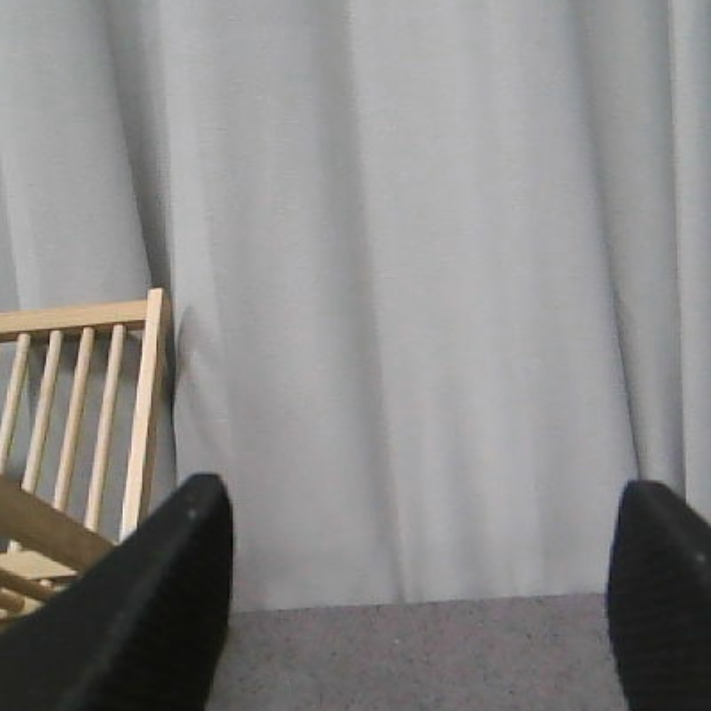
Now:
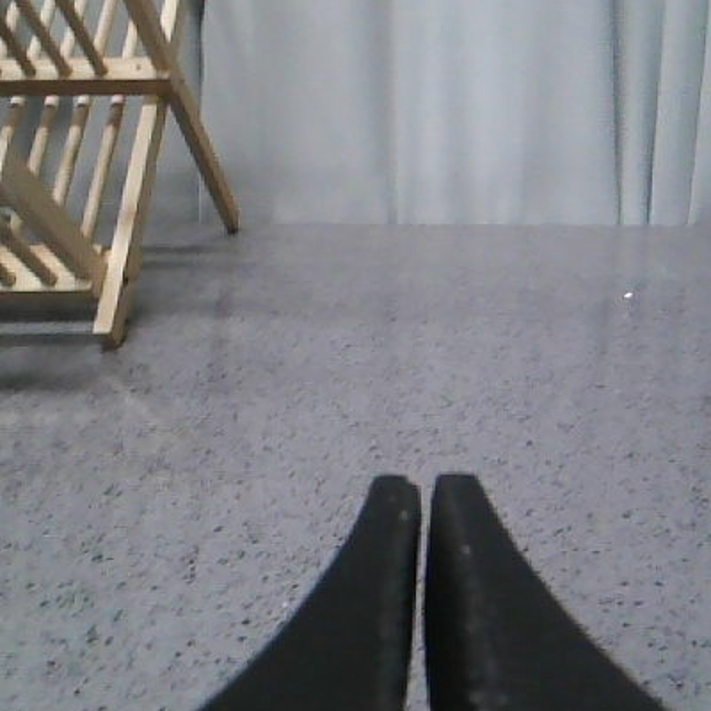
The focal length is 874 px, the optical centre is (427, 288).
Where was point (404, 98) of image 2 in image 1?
[403, 466]
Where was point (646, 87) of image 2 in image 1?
[669, 449]
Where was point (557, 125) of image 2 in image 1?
[575, 493]
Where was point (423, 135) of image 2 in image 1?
[428, 504]
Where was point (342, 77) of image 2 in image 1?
[333, 458]
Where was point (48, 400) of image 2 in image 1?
out of view
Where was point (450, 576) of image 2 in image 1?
on the gripper
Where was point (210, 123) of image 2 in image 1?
hidden
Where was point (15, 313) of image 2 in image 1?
out of view
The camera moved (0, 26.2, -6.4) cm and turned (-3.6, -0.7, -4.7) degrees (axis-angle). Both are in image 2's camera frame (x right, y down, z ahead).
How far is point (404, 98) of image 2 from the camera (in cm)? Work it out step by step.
Match in image 1: (403, 466)
Lens distortion: small
Corrected for the turn = (403, 466) rotated by (3.6, 0.7, 4.7) degrees = (402, 407)
Shift in y = 407 - 98 = 309 px
Pixels from centre = 407 - 288 = 119 px
Depth = (focal length * move down - pixels from centre * move ahead) / shift = (874 * 26.2 - 119 * (-6.4)) / 309 = (22898.8 - (-761.6)) / 309 = 23660.4 / 309 = 76.6 cm
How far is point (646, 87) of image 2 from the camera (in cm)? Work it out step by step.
Match in image 1: (669, 449)
Lens distortion: small
Corrected for the turn = (669, 449) rotated by (3.6, 0.7, 4.7) degrees = (666, 413)
Shift in y = 413 - 87 = 326 px
Pixels from centre = 413 - 288 = 125 px
Depth = (focal length * move down - pixels from centre * move ahead) / shift = (874 * 26.2 - 125 * (-6.4)) / 326 = (22898.8 - (-800)) / 326 = 23698.8 / 326 = 72.7 cm
